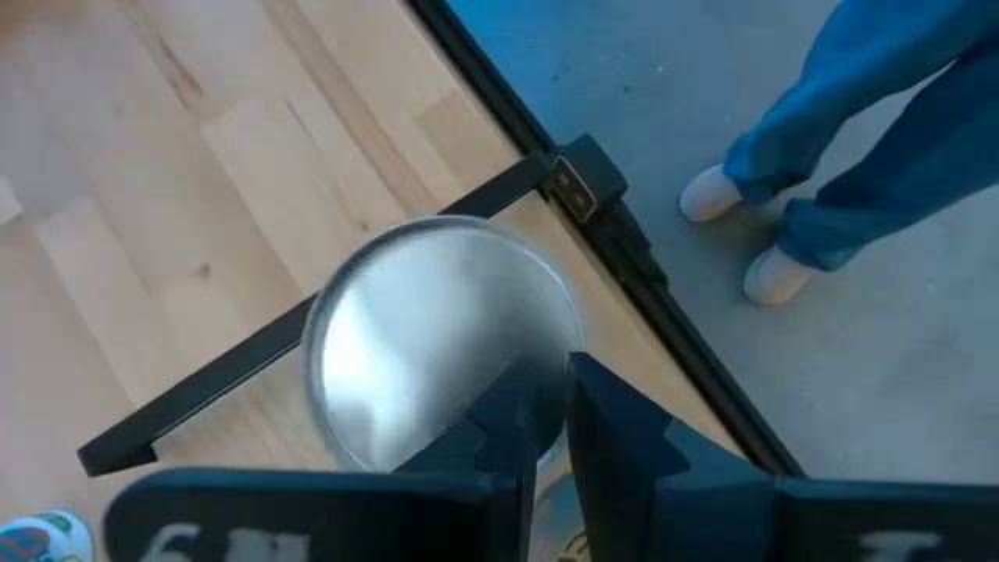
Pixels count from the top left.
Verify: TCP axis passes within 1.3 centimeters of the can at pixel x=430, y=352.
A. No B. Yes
A. No
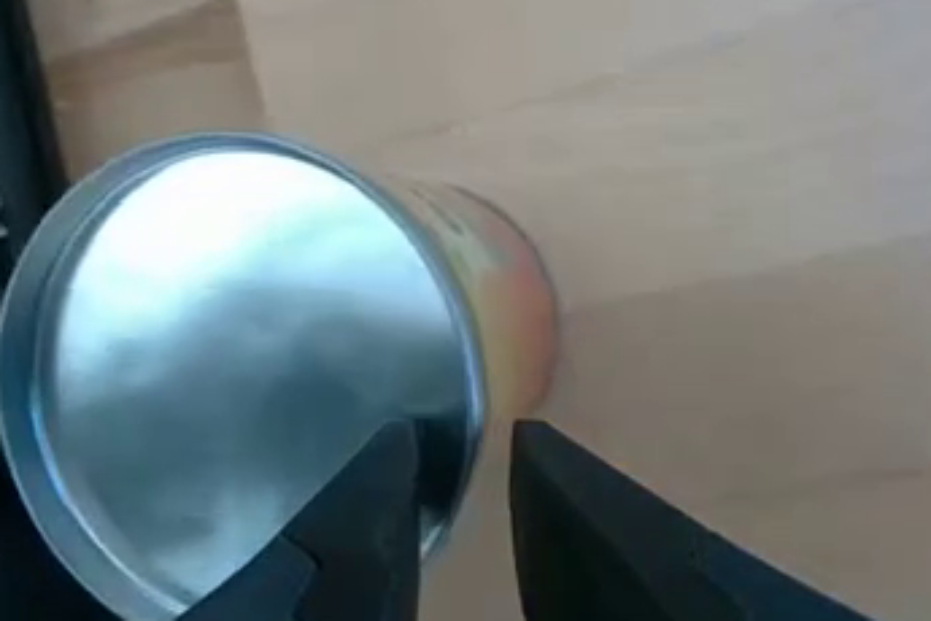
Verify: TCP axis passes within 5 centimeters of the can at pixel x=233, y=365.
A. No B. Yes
B. Yes
